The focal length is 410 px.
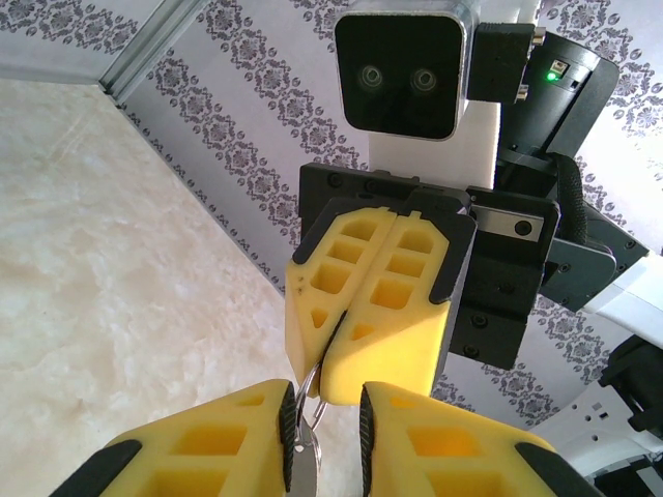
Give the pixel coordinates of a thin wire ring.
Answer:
[308,399]

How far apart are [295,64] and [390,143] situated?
0.559 metres

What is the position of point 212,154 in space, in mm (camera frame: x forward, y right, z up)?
(731, -200, 175)

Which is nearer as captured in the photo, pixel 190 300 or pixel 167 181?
pixel 190 300

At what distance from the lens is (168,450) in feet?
0.206

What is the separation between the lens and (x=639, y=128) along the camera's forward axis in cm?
60.7

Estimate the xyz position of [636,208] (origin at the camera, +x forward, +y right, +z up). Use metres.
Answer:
(0.645, 0.500, 0.069)

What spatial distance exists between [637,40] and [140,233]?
731 millimetres

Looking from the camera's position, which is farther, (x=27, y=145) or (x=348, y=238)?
(x=27, y=145)

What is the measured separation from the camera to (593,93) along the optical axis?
20.0 cm

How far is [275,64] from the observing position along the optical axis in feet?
2.180

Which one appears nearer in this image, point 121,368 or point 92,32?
point 121,368

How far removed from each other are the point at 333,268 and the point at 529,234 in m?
0.081

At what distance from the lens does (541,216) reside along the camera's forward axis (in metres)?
0.152

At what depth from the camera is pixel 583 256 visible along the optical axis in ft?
0.715

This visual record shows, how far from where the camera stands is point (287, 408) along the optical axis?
0.274 feet

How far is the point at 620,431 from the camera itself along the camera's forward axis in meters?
0.384

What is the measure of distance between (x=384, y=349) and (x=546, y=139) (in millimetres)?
165
